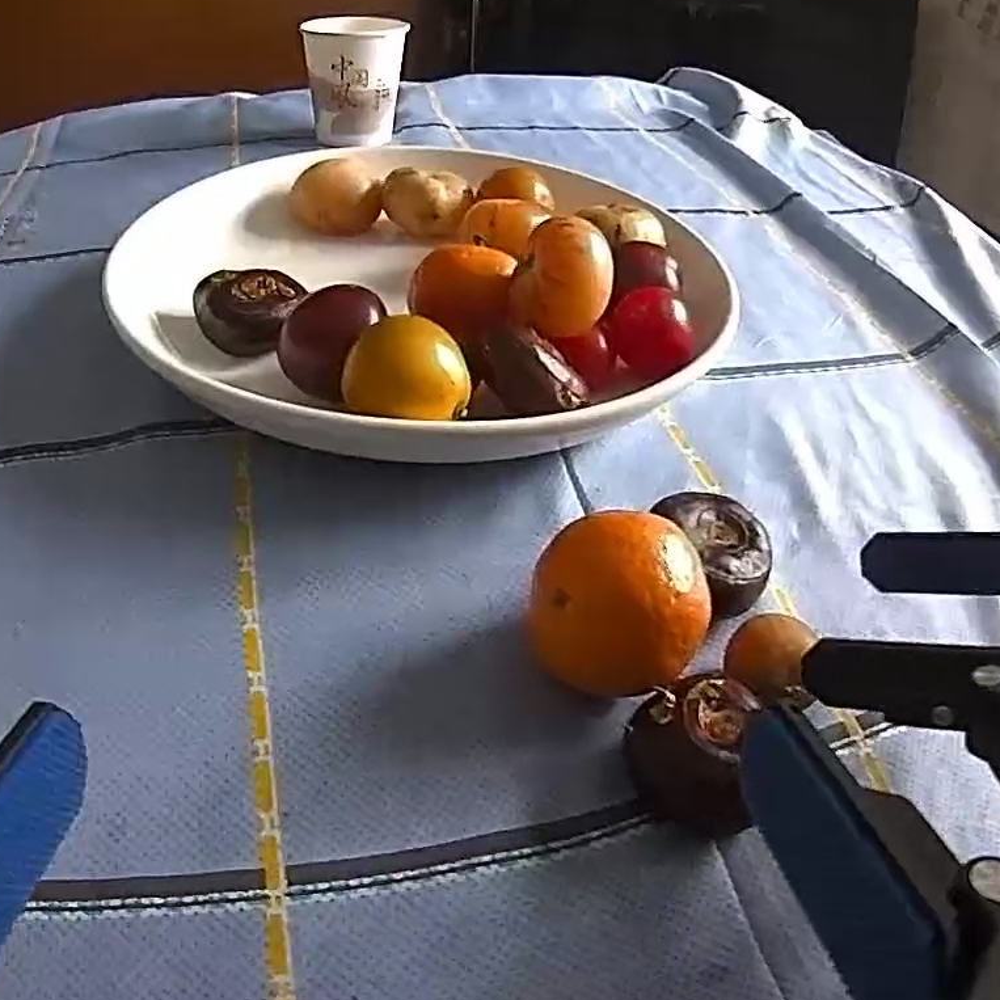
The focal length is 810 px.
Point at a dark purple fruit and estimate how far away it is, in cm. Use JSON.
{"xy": [325, 324], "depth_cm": 25.9}
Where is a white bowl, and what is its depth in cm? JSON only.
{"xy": [230, 218], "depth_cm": 37.4}
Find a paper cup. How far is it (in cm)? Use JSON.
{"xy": [354, 53], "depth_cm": 46.6}
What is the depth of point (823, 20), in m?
1.22
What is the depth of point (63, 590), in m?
0.23
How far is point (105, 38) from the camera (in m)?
1.09
